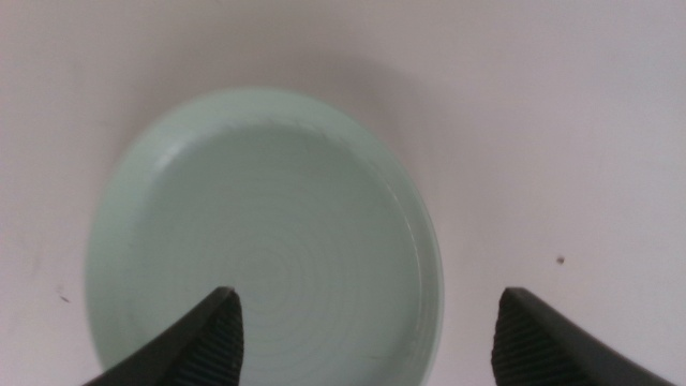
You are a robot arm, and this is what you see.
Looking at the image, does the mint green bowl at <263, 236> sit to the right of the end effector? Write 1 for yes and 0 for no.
0
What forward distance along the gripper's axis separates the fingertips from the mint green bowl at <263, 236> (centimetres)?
12.9
